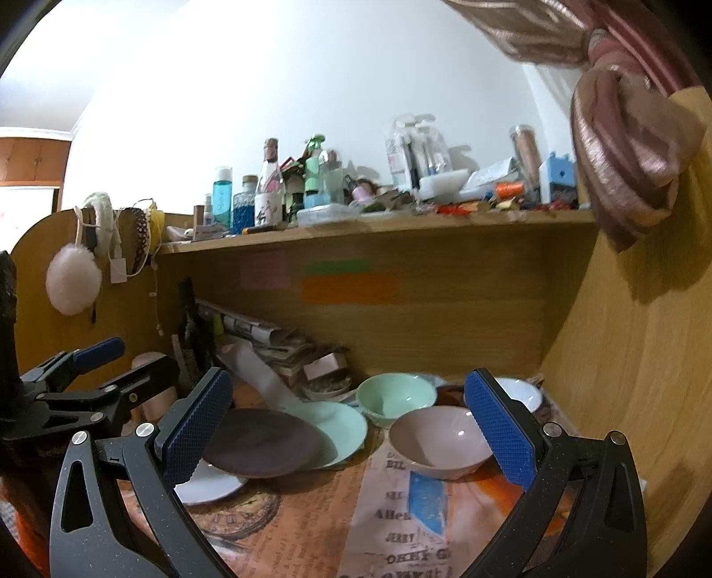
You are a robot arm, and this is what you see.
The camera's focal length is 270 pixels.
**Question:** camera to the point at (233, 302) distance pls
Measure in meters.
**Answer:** 0.678m

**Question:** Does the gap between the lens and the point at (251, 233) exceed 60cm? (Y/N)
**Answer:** N

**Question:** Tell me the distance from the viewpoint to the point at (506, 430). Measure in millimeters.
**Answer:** 72mm

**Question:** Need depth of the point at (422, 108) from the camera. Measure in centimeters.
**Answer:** 48.2cm

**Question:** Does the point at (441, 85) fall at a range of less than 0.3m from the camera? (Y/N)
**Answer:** N

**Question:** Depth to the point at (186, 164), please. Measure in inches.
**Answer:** 26.7in

